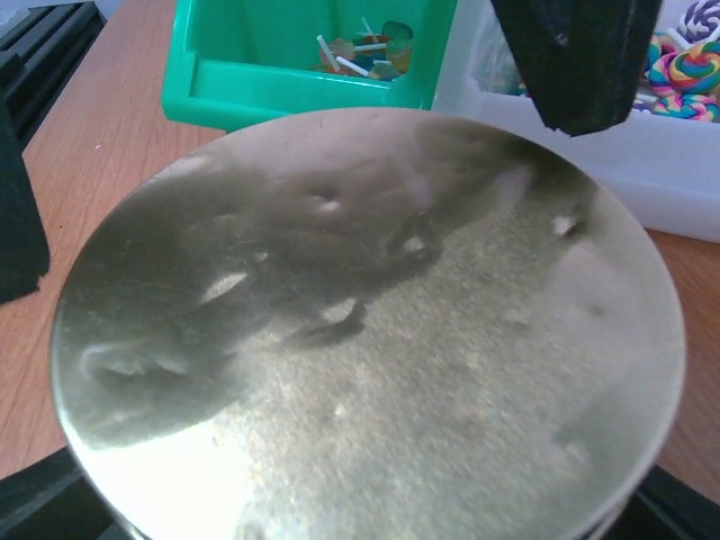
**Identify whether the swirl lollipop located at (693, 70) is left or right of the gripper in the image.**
For the swirl lollipop located at (693, 70), it's right.

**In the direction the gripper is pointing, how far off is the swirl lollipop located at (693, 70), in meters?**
0.162 meters ahead.

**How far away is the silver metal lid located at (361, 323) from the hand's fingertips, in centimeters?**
4.0 centimeters in a straight line.

